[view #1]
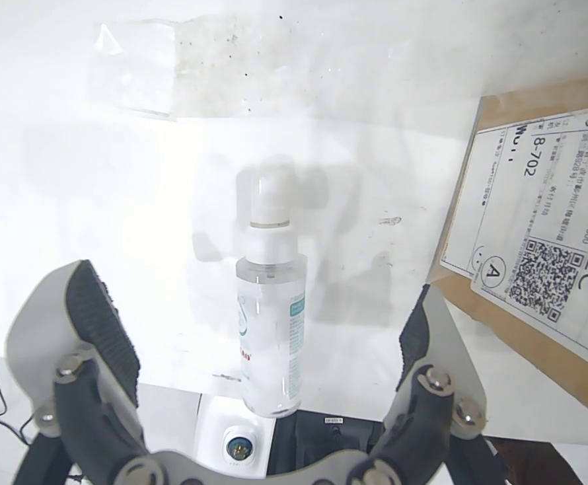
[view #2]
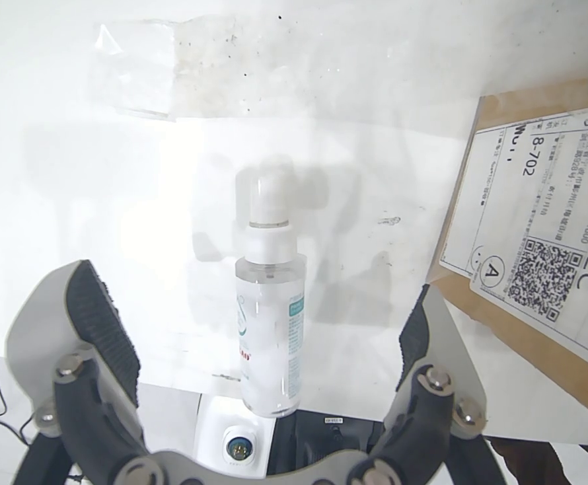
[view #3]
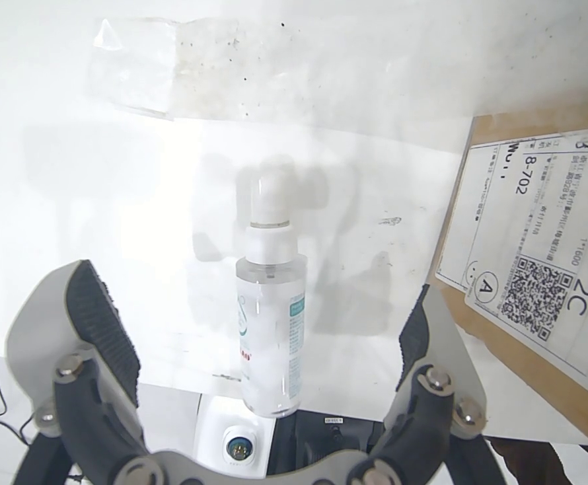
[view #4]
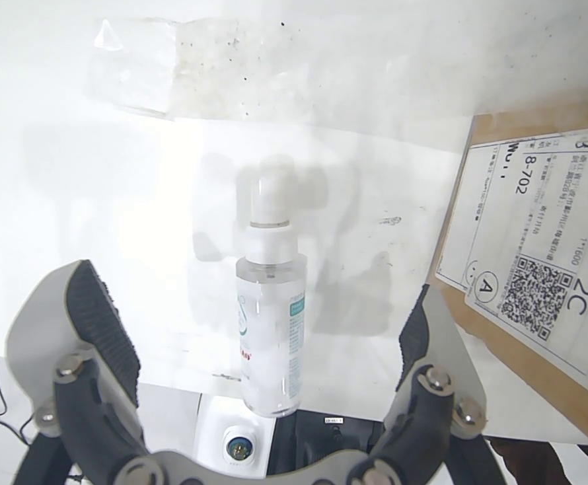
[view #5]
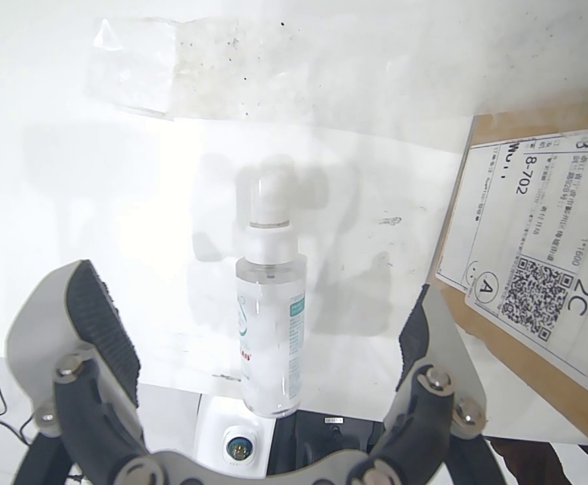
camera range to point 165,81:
16.4 centimeters
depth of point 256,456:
53.9 centimeters
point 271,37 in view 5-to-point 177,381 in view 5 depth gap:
4.6 centimeters
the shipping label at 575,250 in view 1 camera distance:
11.6 centimeters
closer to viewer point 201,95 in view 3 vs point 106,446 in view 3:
point 106,446 in view 3
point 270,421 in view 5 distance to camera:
54.9 centimeters
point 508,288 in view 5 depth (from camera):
14.2 centimeters
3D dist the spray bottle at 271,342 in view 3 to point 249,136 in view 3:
11.4 centimeters
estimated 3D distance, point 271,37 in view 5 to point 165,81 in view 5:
5.9 centimeters
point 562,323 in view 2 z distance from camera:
11.4 centimeters
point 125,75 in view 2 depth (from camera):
16.1 centimeters
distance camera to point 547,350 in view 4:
11.8 centimeters
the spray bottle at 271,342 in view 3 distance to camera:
17.1 centimeters
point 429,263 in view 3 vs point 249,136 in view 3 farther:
point 429,263 in view 3
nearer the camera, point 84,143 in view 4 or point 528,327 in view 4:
point 528,327 in view 4
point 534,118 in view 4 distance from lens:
14.5 centimeters
